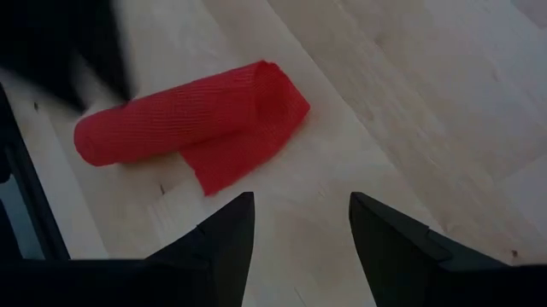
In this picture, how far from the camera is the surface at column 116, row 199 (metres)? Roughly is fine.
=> Somewhere near 0.22 m.
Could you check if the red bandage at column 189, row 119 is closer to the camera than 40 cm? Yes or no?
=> yes
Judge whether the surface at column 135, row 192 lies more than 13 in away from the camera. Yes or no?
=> no
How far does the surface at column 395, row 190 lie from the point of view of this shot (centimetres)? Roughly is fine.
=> 18 cm, roughly.
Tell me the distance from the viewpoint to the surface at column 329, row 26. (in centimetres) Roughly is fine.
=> It's about 21 cm away.
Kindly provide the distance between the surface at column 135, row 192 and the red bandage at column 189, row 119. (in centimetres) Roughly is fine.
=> My estimate is 9 cm.
